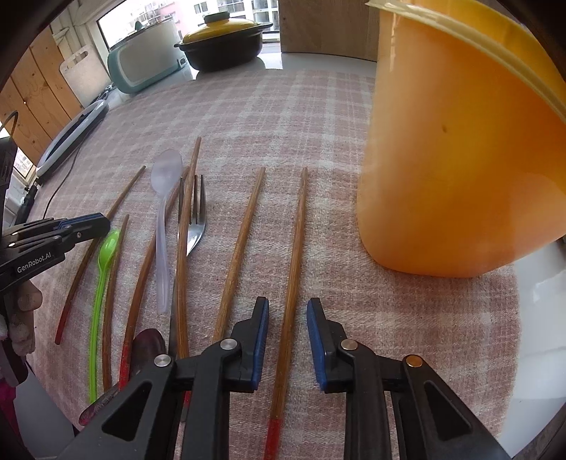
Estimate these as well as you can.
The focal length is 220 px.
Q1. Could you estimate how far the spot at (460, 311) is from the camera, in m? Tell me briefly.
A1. 0.110 metres from the camera.

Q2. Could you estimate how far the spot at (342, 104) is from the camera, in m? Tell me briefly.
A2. 0.207 metres from the camera.

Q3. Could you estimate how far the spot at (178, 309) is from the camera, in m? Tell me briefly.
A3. 0.124 metres from the camera.

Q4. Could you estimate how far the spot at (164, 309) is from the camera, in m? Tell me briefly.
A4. 0.127 metres from the camera.

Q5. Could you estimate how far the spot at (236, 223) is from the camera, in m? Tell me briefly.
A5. 0.150 metres from the camera.

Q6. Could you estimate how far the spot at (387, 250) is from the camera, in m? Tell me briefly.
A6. 0.111 metres from the camera.

